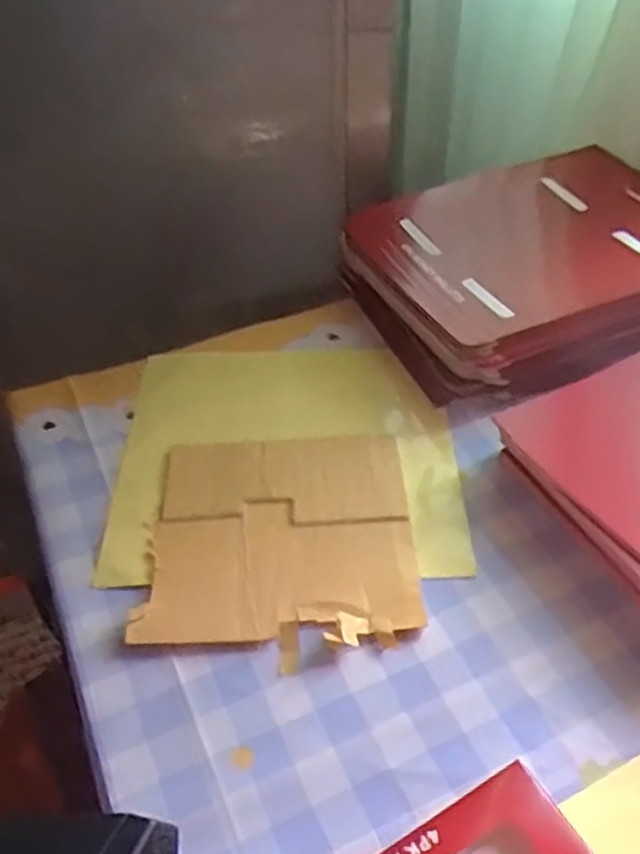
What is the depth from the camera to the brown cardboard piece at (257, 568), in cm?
45.9
